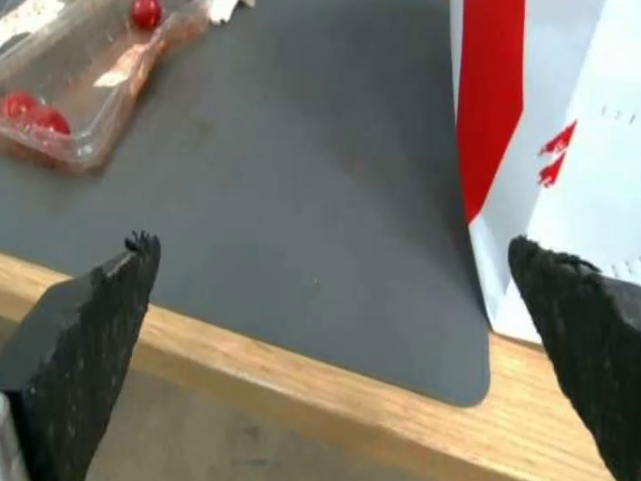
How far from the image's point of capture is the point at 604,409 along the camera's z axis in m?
0.09

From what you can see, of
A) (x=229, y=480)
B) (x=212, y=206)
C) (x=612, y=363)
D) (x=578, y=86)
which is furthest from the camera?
(x=229, y=480)

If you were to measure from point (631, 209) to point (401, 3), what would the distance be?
1.146 ft

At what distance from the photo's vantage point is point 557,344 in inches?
4.24

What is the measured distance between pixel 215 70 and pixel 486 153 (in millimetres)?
242

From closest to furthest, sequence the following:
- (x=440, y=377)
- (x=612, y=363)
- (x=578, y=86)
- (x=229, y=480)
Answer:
(x=612, y=363) → (x=578, y=86) → (x=440, y=377) → (x=229, y=480)

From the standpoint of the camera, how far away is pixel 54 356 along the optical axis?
0.249 ft

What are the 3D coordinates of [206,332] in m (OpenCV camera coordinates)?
(-0.059, 0.036, 0.217)

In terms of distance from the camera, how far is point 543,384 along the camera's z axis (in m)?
0.21

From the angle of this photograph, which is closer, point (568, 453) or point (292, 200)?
point (568, 453)

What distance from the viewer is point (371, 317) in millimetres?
232

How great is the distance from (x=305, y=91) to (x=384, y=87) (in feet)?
0.23

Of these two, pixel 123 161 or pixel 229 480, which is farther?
pixel 229 480

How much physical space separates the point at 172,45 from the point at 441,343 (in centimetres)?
28.6

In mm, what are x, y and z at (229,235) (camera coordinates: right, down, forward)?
(-56, -2, 259)

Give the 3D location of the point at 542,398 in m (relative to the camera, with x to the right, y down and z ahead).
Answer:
(0.106, 0.057, 0.208)

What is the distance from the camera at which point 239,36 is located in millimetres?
406

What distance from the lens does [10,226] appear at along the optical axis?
0.25 m

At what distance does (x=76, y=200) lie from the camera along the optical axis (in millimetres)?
265

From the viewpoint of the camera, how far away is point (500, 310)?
0.22 m

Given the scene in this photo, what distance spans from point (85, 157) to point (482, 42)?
22.8 cm

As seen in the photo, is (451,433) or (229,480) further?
(229,480)

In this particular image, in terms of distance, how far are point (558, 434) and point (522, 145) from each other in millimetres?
100
